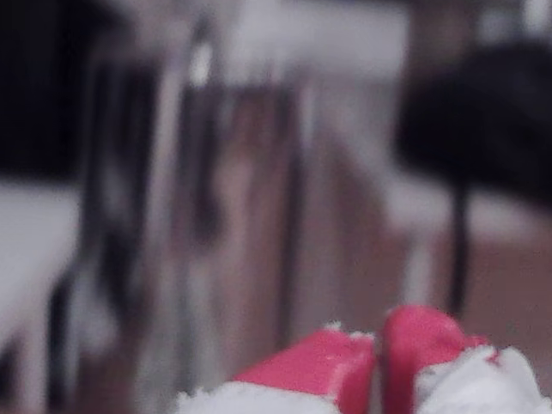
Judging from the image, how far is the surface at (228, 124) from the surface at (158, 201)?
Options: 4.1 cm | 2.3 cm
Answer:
4.1 cm
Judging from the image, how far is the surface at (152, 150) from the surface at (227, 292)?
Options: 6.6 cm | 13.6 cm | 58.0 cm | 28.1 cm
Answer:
6.6 cm
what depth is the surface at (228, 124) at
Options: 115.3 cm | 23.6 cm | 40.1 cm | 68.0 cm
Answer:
40.1 cm
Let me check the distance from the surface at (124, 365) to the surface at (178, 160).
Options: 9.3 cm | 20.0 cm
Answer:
9.3 cm
